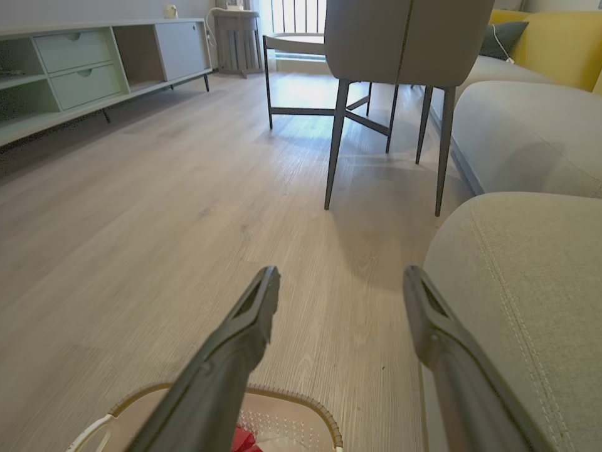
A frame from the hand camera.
Input: I want to know how far the spot at pixel (457, 119) is from the camera.
Output: about 4.4 ft
Input: From where this photo was taken, how far away is the spot at pixel (480, 85)?
Output: about 4.0 ft
Input: Need depth of the spot at pixel (111, 33) from the camera.
Output: about 5.5 ft
Input: Range to the spot at pixel (547, 273)?
Output: about 0.9 ft
Input: What's the range from the camera to the spot at pixel (77, 235)?
Output: about 3.3 ft
Input: Find out if the spot at pixel (582, 411) is farther than 1 ft from the camera
Output: no
Input: depth from camera for the spot at pixel (47, 22)
Output: about 5.6 ft
Input: What is the true 3D distance from the spot at pixel (77, 235) to the spot at pixel (111, 33)?
Output: about 4.1 ft
